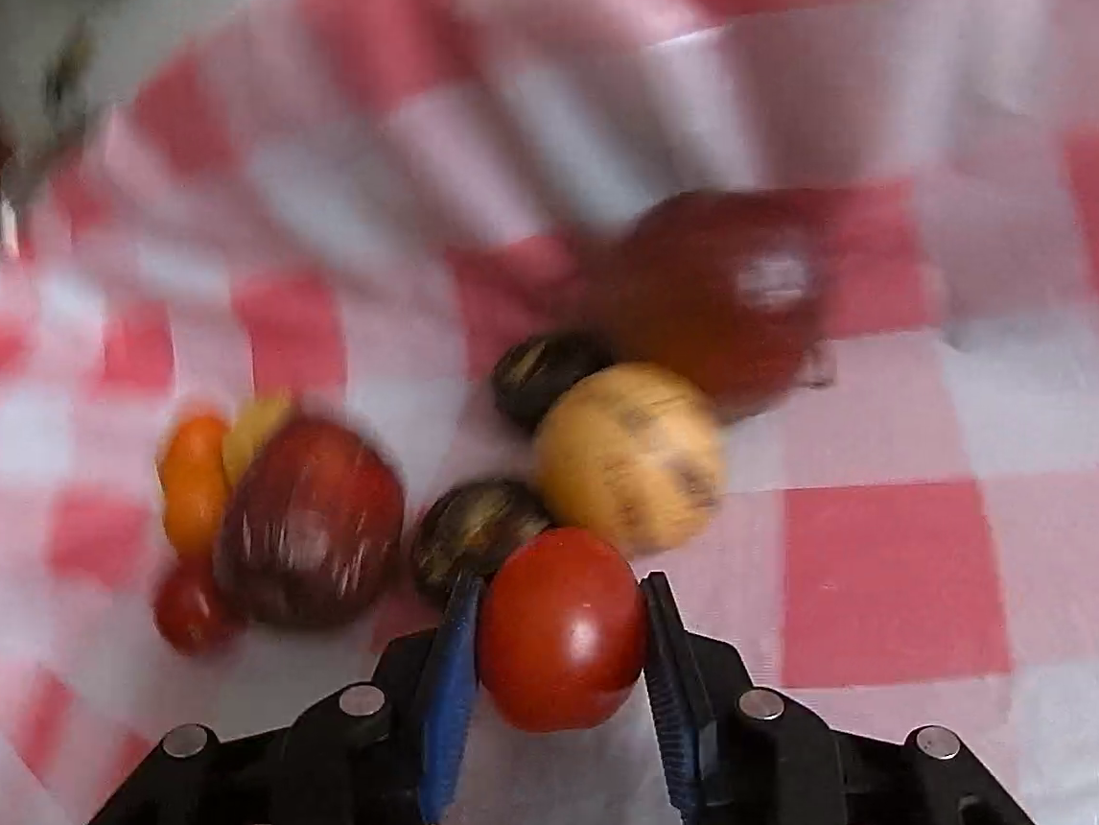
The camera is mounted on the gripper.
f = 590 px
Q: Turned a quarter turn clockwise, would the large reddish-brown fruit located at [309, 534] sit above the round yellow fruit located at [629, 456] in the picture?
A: yes
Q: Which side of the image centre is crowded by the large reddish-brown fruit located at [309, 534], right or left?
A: left
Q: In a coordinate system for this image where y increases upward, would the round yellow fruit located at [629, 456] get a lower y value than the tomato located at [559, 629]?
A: no
